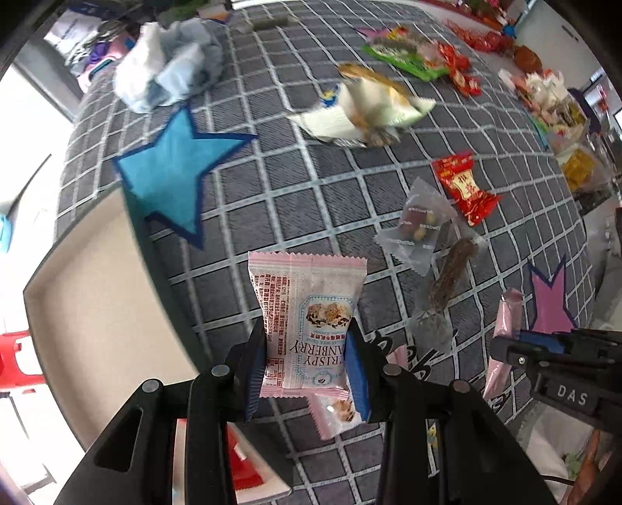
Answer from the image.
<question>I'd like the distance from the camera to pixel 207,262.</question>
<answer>18.0 centimetres</answer>
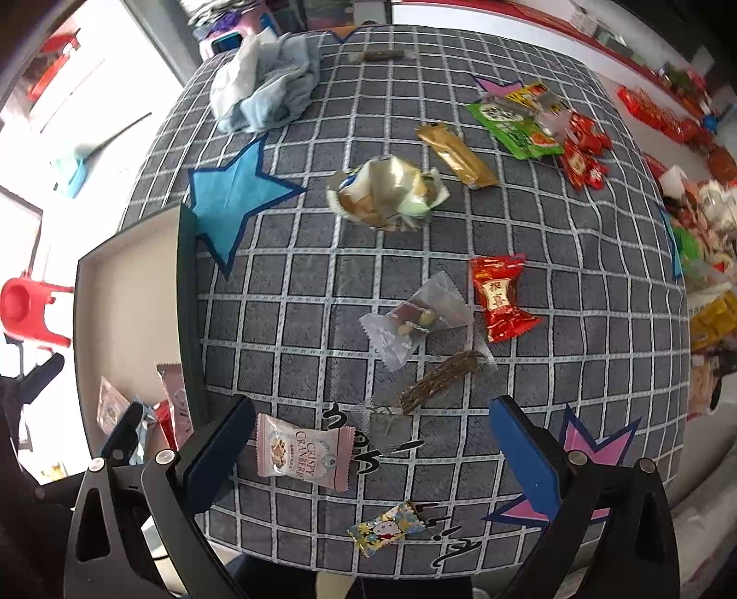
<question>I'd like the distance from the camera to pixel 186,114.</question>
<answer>27.5 centimetres</answer>
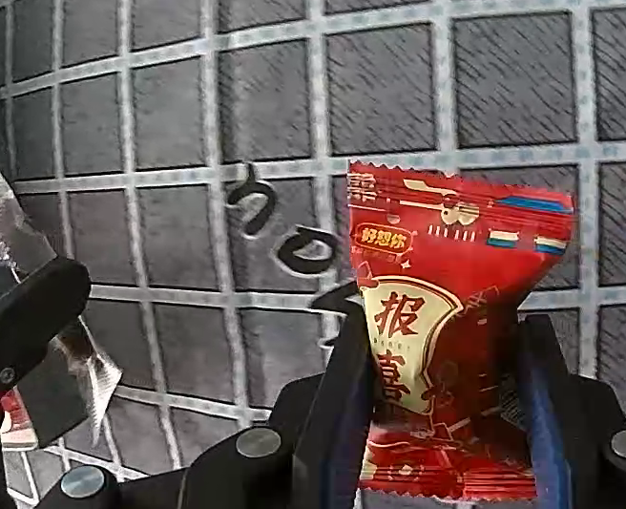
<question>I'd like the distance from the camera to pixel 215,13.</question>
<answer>21.4 centimetres</answer>
